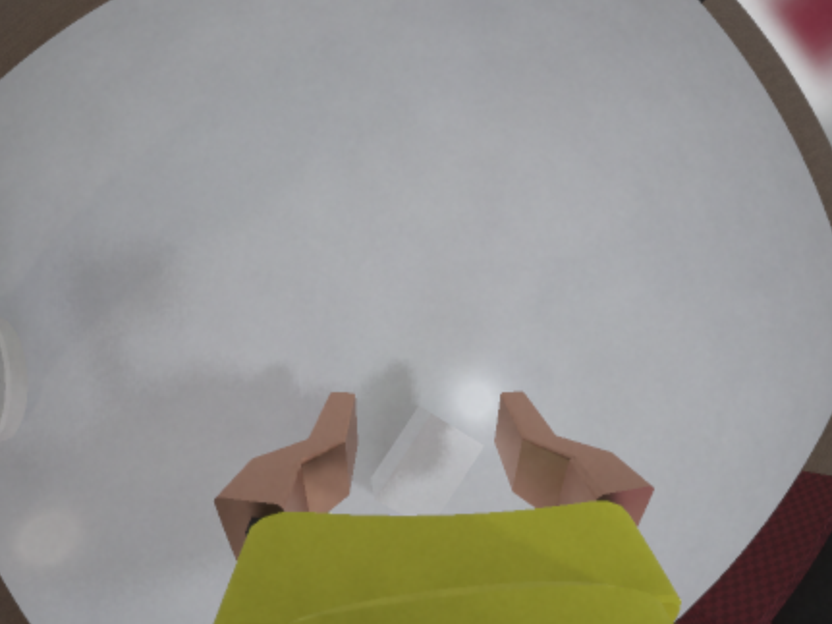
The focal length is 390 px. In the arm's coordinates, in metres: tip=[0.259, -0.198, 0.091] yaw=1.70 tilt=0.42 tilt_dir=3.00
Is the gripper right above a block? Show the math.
Block: pixel (423, 466)
Going straight down, the gripper lands at: (402, 401)
Offset right in the picture: about 0.006 m
Offset up in the picture: about -0.026 m
Picture right, in the arm's axes = (cos(yaw), sin(yaw)) = (cos(1.70), sin(1.70)) = (-0.129, 0.992)
Picture up, in the arm's axes = (-sin(yaw), cos(yaw)) = (-0.992, -0.129)
Move = offset right * picture right + offset up * picture up = 0.006 * (-0.129, 0.992) + (-0.026) * (-0.992, -0.129) = (0.025, 0.009) m
Goal = tip + move = (0.259, -0.198) + (0.025, 0.009) = (0.284, -0.189) m
Length of the move = sqrt(0.025^2 + 0.009^2) = 0.027 m
Lined up (within 0.02 m)? 0.027 >= 0.02, so no
